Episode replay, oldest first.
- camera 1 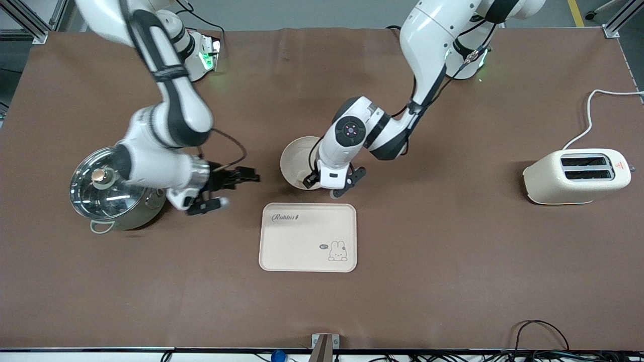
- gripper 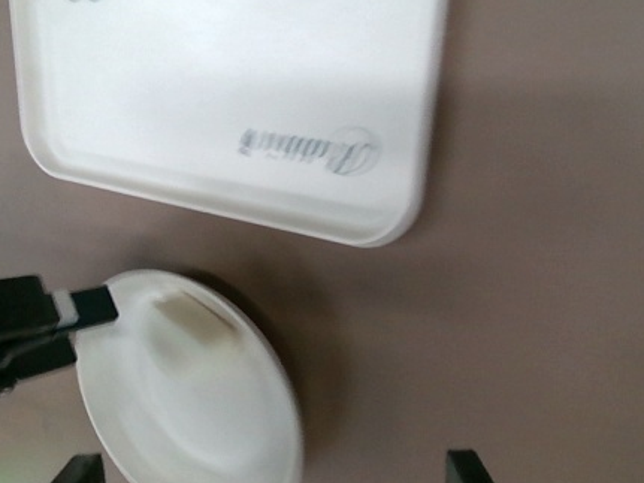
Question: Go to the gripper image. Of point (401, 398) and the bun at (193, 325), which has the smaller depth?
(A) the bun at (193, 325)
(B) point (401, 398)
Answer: B

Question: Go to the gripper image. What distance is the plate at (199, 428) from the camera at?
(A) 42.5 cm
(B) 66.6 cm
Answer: A

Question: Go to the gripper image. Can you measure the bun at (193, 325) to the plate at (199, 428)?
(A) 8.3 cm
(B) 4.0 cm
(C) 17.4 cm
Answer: A

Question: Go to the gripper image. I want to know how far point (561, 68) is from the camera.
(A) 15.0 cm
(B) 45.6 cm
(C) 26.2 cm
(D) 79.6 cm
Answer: C

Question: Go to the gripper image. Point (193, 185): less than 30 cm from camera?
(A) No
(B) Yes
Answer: A

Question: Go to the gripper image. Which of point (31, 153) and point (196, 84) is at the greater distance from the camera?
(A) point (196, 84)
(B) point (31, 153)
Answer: B

